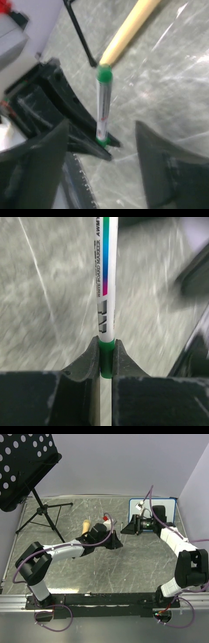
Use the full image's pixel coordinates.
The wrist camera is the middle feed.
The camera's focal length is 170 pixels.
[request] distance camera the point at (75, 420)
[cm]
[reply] Roughly 4.8 cm.
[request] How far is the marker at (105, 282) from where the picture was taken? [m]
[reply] Roughly 0.085 m.
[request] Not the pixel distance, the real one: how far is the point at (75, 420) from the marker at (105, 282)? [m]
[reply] Roughly 0.061 m.
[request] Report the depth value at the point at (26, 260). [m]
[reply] Roughly 0.233 m.
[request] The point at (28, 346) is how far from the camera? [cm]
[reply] Roughly 22.8 cm.
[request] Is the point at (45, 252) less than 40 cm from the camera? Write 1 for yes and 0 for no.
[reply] 1
